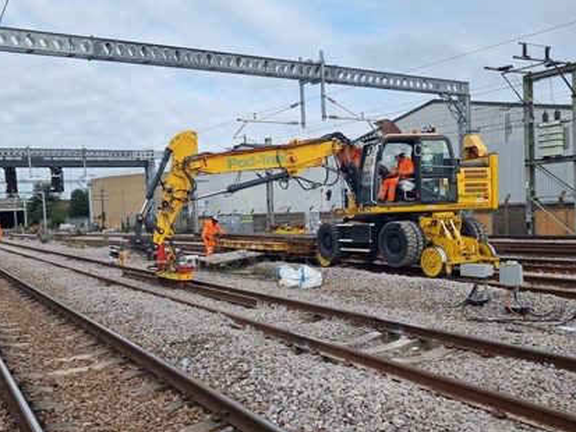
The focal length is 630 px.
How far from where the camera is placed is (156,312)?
10.9 meters

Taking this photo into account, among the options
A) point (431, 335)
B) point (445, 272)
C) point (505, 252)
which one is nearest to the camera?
point (431, 335)

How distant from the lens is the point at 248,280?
15.9 m

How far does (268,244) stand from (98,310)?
27.6ft

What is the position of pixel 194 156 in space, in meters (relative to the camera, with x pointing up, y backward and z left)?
(1.62, -17.08, 2.55)

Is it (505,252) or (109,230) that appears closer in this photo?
(505,252)

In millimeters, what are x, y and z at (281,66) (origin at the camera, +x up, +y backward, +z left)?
(6168, -25925, 293)

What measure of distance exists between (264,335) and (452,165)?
8.34 metres

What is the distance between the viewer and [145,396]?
6.34 m

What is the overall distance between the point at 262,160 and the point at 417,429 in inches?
521

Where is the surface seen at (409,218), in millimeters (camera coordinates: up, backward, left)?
(-54, -15484, -2983)

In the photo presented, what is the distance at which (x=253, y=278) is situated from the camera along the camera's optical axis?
1650 centimetres

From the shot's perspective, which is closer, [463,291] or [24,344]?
[24,344]

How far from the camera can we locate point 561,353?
7.21 meters

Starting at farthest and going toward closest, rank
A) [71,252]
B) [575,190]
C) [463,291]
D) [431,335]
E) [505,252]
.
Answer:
[71,252]
[575,190]
[505,252]
[463,291]
[431,335]

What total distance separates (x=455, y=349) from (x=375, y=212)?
808cm

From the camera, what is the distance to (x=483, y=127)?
4384 centimetres

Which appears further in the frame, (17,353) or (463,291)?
(463,291)

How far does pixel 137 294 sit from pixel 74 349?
4.94 m

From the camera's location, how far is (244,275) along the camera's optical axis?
17170mm

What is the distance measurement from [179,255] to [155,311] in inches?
186

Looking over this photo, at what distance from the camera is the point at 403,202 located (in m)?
15.2

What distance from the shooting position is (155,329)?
9.52m
